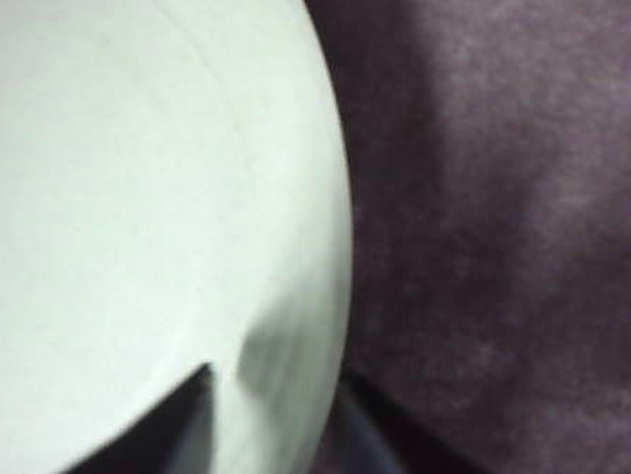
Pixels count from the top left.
Prompt: From where the camera sits, does the point at <18, 51> lie nearer than the green plate at <307, 341>? True or false?
Response: false

Prompt: What's the distance from my viewpoint to the point at <169, 179> in inches?
Response: 5.5

Prompt: The point at <18, 51> from the green plate at <307, 341>, distance in inches?
Response: 4.0

Prompt: How far would I have to move to get from the point at <181, 16> to the point at <285, 176> in a straight line in inches?
Response: 1.6

